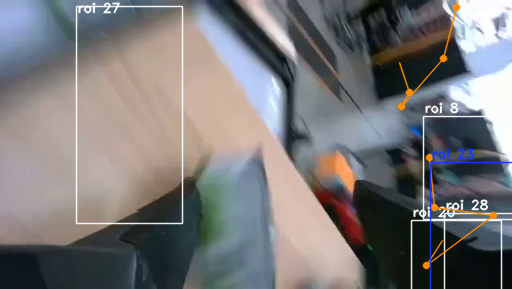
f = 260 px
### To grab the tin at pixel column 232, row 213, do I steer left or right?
left

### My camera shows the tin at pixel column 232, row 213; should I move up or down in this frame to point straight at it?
down

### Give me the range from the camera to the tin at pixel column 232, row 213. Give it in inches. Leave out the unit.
4.6

